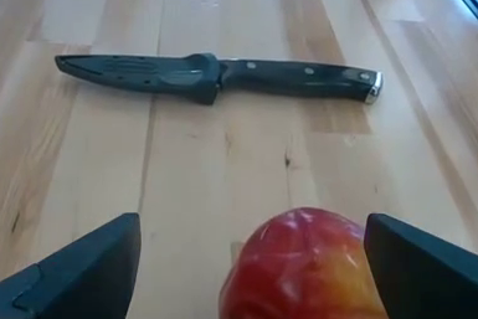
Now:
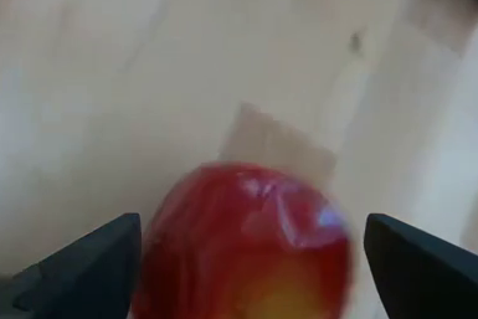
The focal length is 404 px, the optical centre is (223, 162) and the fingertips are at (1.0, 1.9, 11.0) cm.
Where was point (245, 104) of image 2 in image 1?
[234, 243]
